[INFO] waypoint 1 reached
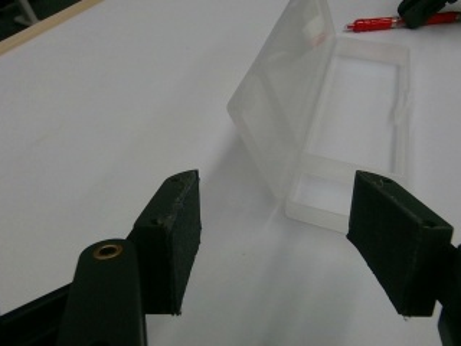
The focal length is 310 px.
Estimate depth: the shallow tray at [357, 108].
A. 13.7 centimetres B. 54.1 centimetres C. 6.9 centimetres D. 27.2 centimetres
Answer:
D. 27.2 centimetres
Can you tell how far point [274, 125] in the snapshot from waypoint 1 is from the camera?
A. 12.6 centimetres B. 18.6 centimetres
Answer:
B. 18.6 centimetres
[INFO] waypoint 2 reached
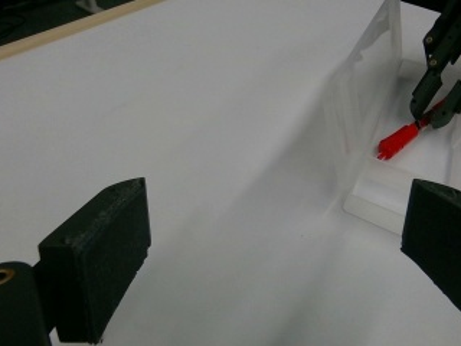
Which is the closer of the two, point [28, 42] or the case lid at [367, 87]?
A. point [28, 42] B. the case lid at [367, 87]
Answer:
B. the case lid at [367, 87]
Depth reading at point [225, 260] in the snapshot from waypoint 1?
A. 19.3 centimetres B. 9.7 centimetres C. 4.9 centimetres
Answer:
A. 19.3 centimetres
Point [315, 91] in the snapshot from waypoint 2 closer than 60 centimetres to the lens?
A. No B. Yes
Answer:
B. Yes
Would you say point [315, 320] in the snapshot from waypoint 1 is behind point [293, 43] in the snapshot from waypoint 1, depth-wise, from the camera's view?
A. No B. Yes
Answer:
A. No
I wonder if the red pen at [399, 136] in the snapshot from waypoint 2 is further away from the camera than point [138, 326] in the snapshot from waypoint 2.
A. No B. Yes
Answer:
B. Yes
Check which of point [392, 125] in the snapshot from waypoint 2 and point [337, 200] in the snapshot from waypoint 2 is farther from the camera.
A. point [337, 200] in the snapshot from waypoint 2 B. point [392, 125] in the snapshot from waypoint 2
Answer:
B. point [392, 125] in the snapshot from waypoint 2
